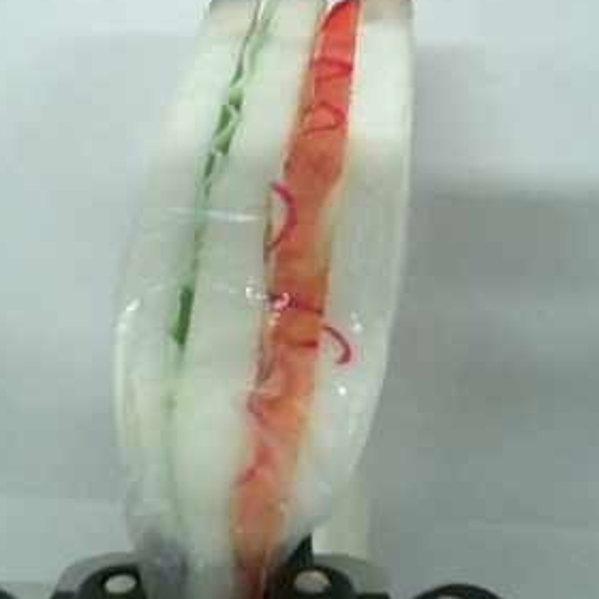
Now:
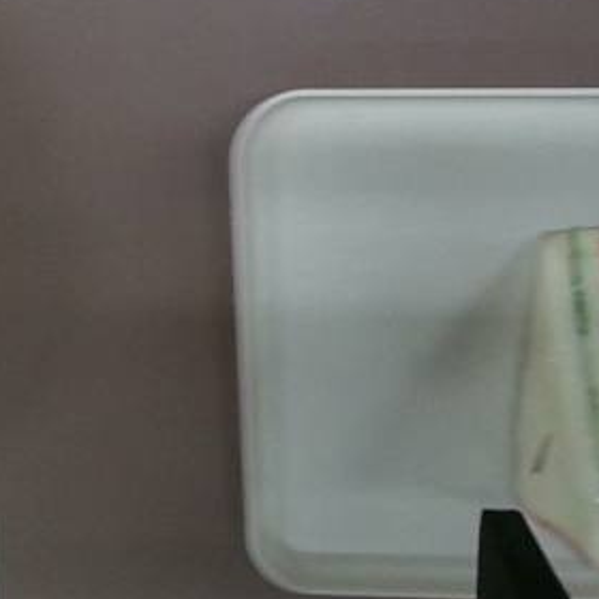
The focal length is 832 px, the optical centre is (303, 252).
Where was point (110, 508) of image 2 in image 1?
out of view
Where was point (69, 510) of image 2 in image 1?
out of view
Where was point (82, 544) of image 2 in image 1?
out of view
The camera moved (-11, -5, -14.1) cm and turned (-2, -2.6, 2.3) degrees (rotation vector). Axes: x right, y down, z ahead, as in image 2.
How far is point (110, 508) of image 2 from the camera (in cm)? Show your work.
Same point in image 1: out of view, so can't triangulate
Depth by eye: about 44.9 cm
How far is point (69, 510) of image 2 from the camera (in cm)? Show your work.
Same point in image 1: out of view, so can't triangulate
Depth by eye: about 45.2 cm
